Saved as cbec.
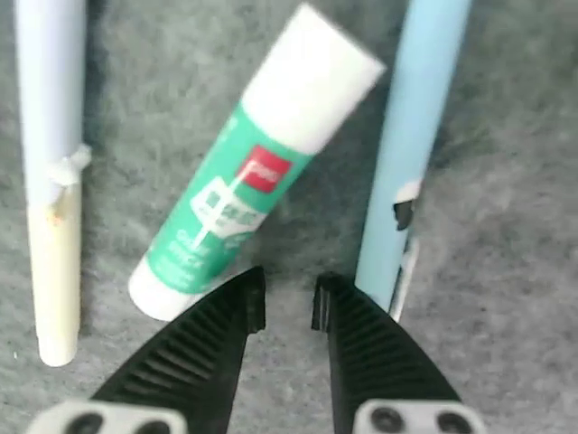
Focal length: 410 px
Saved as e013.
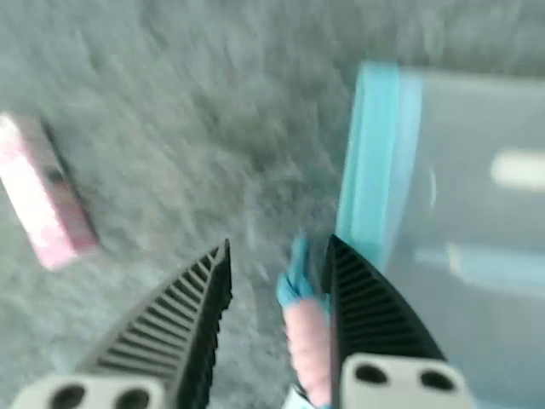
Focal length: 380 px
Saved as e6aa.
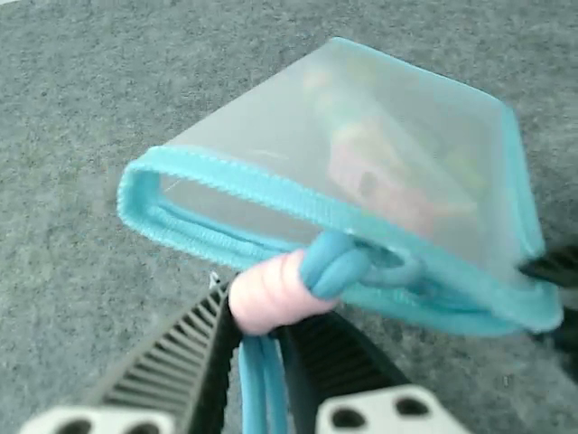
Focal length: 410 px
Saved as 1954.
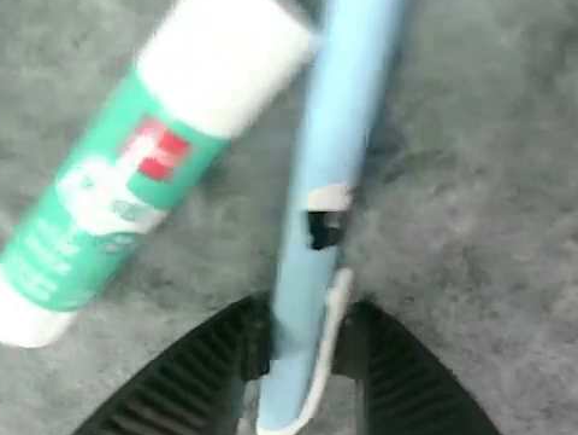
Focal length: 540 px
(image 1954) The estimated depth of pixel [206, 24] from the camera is eight centimetres.
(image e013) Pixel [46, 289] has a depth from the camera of seventeen centimetres.
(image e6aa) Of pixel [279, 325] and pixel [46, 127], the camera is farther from pixel [46, 127].
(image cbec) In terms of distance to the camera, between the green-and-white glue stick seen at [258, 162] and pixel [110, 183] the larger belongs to pixel [110, 183].
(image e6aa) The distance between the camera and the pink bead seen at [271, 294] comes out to ten centimetres.
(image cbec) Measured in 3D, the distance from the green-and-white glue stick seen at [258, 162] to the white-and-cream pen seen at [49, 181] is five centimetres.
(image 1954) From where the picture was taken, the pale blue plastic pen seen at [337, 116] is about nine centimetres away.
